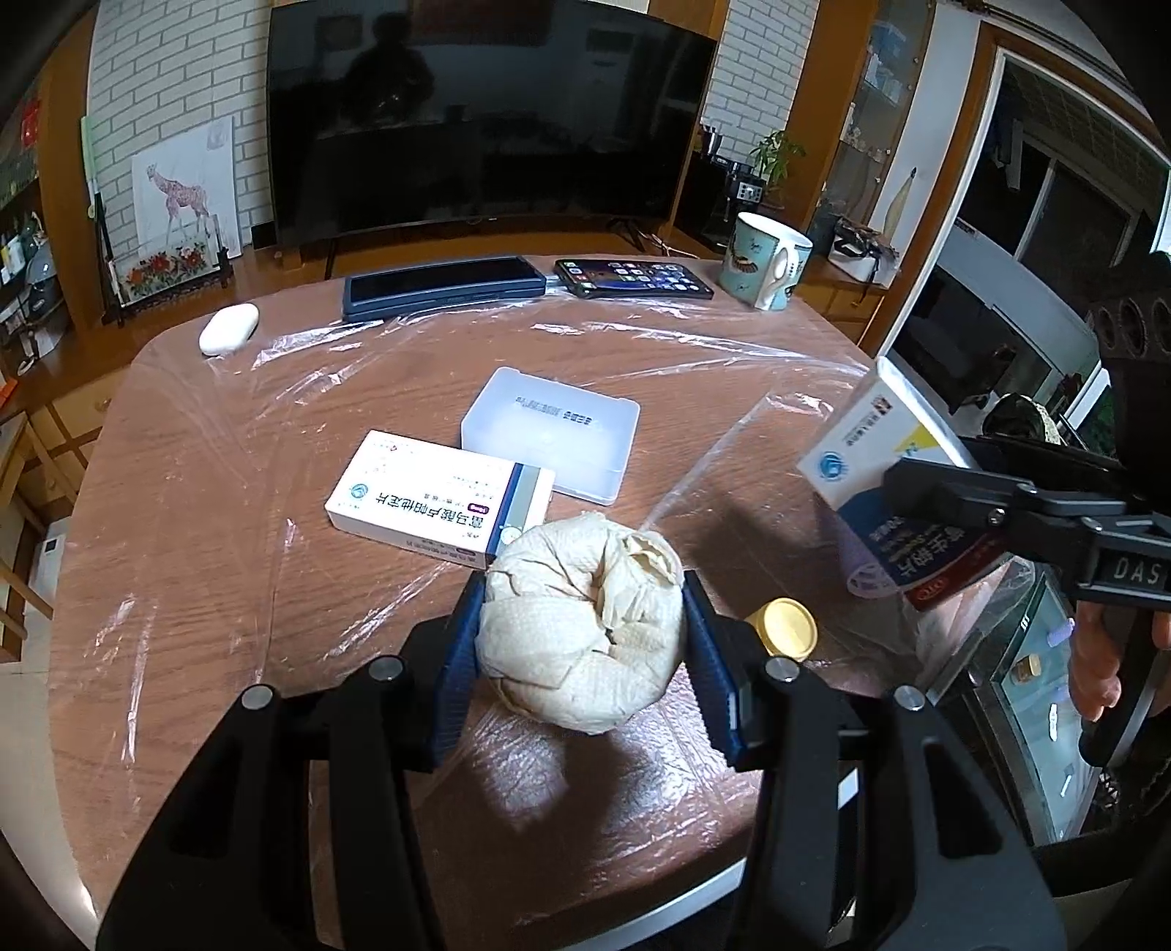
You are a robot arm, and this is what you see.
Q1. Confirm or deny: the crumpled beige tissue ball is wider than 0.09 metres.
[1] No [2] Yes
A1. [1]

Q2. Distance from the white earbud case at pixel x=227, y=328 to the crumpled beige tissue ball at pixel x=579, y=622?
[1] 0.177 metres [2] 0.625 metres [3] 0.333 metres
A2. [3]

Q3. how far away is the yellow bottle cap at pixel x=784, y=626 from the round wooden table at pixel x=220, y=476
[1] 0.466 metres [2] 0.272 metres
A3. [2]

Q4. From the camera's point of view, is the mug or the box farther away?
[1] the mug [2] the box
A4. [1]

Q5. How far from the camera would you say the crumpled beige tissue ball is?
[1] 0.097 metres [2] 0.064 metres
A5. [1]

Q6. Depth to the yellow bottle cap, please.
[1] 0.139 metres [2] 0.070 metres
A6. [1]

